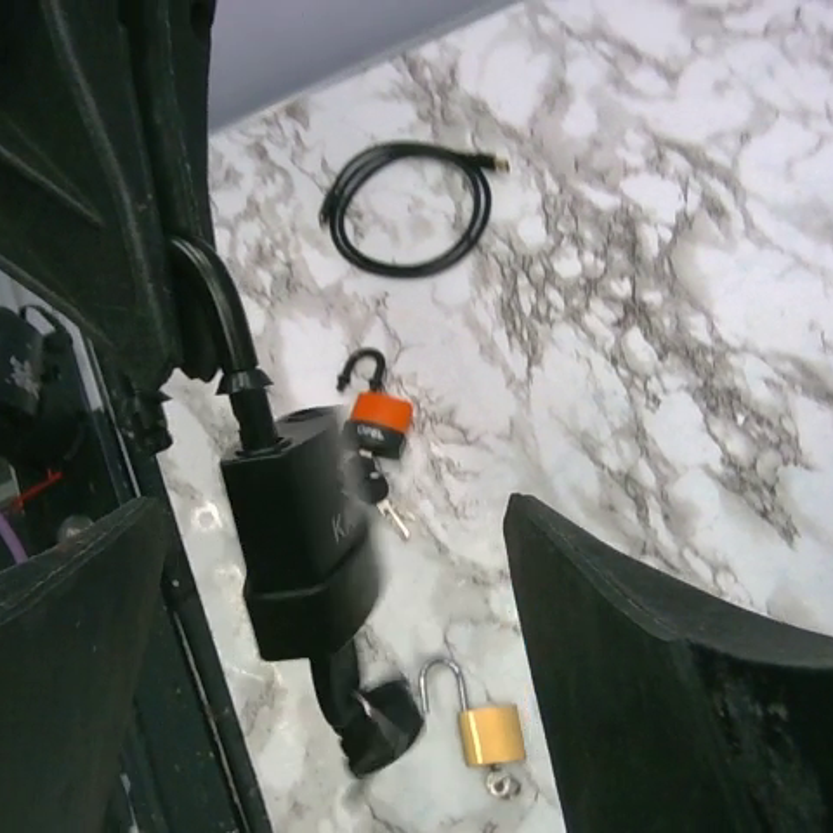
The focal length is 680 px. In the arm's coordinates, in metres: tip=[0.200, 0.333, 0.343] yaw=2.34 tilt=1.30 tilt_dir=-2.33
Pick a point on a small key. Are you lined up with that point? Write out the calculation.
Small key: pixel (367, 476)
Where the gripper would land if it went straight down: (347, 530)
Gap right in the image ≈ -0.037 m, ignoring height (the point only appears right of the landing spot because of the viewpoint)
Gap up in the image ≈ 0.120 m
Image right, in the arm's axes = (cos(yaw), sin(yaw)) = (cos(2.34), sin(2.34)) = (-0.696, 0.718)
Image up, in the arm's axes = (-sin(yaw), cos(yaw)) = (-0.718, -0.696)
Move = gap right · image right + gap up · image up = -0.037 · (-0.696, 0.718) + 0.120 · (-0.718, -0.696) = (-0.060, -0.110) m
New position = tip + move = (0.200, 0.333) + (-0.060, -0.110) = (0.140, 0.223) m
Length of the move = √((-0.060)² + (-0.110)²) = 0.125 m
Lined up (within 0.02 m)? 0.125 ≥ 0.02, so no
